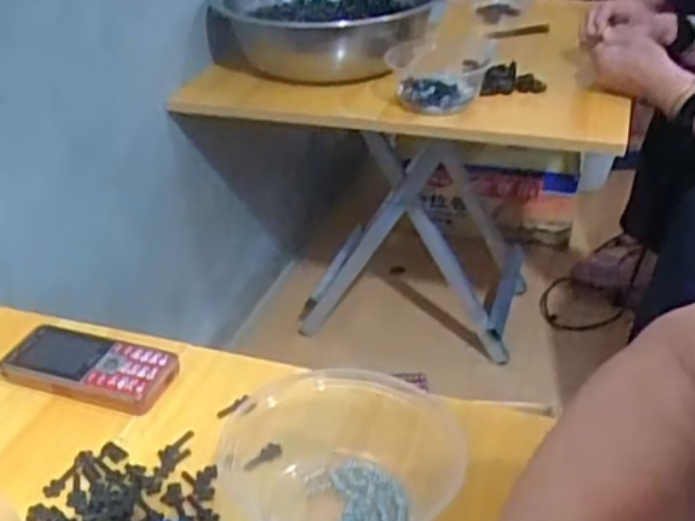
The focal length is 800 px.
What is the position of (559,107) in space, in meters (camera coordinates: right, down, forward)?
(0.272, -0.197, 1.063)

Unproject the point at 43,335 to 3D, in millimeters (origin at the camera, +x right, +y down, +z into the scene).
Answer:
(-236, 58, 599)

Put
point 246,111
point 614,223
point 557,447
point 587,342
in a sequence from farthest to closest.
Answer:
point 614,223 → point 587,342 → point 246,111 → point 557,447

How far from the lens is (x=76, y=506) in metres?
0.48

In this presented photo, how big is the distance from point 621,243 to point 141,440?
1.30m

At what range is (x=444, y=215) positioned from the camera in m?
1.77

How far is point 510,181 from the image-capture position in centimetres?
175.2

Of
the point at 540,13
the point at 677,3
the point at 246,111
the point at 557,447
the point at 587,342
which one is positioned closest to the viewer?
the point at 557,447

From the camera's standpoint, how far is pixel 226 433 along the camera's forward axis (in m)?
0.54

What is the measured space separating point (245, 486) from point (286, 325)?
1.04 metres

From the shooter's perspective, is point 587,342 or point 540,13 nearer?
point 540,13

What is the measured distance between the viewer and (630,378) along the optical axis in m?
0.38

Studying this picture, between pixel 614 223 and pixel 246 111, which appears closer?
pixel 246 111

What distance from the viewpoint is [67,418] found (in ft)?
1.83

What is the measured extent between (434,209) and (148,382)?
48.81 inches

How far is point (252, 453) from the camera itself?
52.2 cm

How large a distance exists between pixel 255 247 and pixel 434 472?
3.365ft

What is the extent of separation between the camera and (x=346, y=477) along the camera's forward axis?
1.625 ft

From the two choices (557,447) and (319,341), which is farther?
(319,341)

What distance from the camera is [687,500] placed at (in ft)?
1.11

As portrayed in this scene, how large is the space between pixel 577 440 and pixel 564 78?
874mm

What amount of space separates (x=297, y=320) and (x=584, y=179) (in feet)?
2.27

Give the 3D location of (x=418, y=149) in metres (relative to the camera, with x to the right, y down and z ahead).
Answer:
(0.109, -0.173, 1.274)
